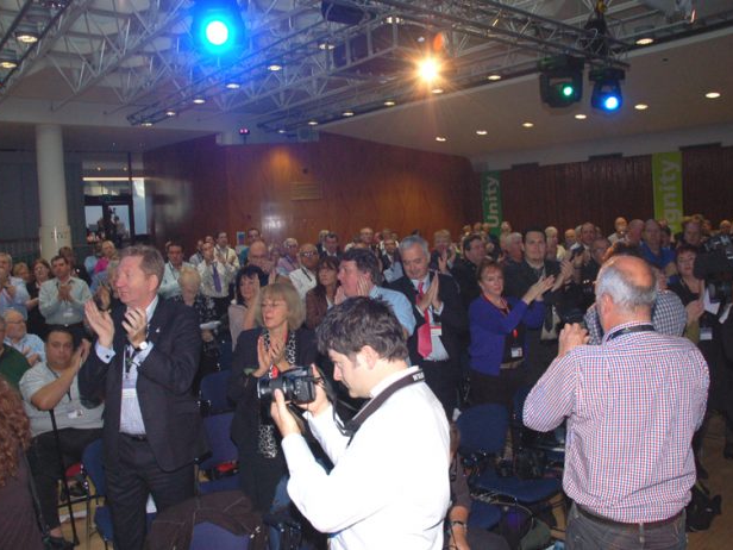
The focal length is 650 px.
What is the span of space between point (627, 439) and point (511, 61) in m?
8.28

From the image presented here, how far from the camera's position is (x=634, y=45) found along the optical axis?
7.67 m

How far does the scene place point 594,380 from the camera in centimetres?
195

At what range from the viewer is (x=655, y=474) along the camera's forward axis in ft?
6.43

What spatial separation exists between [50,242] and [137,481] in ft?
34.3

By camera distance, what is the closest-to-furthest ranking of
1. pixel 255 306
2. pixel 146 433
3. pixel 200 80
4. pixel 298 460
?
pixel 298 460, pixel 146 433, pixel 255 306, pixel 200 80

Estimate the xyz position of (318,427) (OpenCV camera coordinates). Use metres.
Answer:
(-0.13, 0.42, 1.79)

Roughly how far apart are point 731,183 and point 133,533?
44.5ft

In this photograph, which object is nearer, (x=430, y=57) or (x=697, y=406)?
(x=697, y=406)

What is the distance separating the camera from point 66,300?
660 cm

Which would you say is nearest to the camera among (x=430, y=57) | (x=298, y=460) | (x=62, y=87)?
(x=298, y=460)

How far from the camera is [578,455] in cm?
206

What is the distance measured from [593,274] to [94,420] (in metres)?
4.35

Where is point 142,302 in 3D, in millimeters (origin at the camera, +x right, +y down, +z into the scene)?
(-979, 122, 2813)

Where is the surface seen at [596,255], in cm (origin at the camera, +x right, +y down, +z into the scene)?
(231, -20, 651)

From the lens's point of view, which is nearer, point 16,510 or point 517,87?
point 16,510

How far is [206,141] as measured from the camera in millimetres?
14163

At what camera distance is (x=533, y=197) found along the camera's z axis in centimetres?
1599

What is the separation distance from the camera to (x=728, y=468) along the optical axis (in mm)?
4559

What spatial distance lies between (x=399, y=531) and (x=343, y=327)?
52 centimetres

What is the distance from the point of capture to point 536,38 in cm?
708

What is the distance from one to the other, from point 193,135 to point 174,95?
386cm

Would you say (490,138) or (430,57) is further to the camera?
(490,138)
